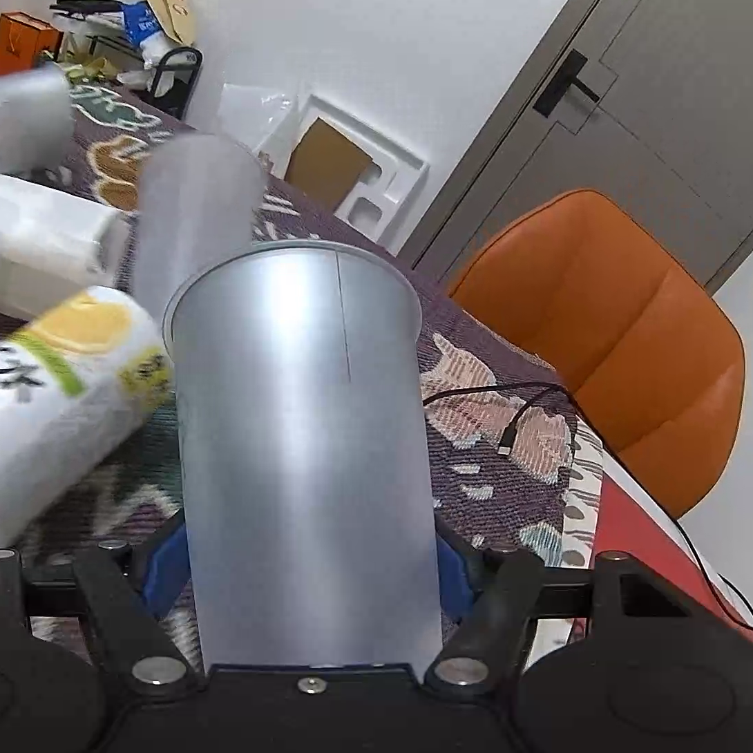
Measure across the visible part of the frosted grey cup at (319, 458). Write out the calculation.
Actual size ≈ 5.8 cm
Edges: (183, 468), (427, 451)
Size in pixels = √((427 − 183)² + (468 − 451)²) = 245 px
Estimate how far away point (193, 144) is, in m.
0.28
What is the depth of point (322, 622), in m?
0.09
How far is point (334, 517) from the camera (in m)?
0.10
